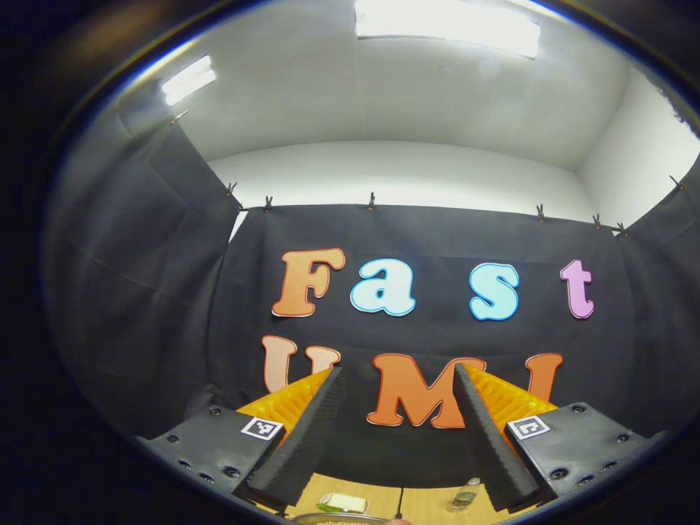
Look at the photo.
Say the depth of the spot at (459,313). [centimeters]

61.9

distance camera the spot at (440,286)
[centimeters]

68.8

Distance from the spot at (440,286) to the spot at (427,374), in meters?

0.312

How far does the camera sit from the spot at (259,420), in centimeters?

7.0

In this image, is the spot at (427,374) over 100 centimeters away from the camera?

No

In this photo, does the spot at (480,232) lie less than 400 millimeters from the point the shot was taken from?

No

